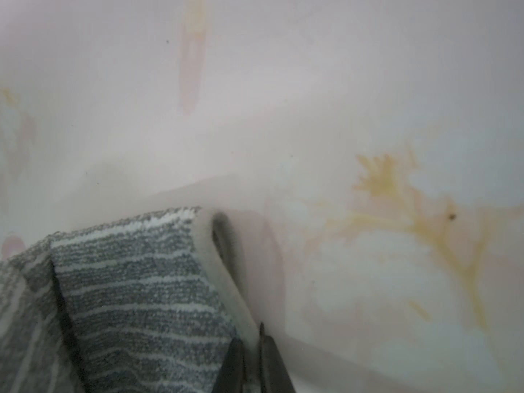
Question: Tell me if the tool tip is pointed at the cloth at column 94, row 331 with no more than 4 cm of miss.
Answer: no

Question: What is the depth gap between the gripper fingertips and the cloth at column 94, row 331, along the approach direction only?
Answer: approximately 2.3 cm

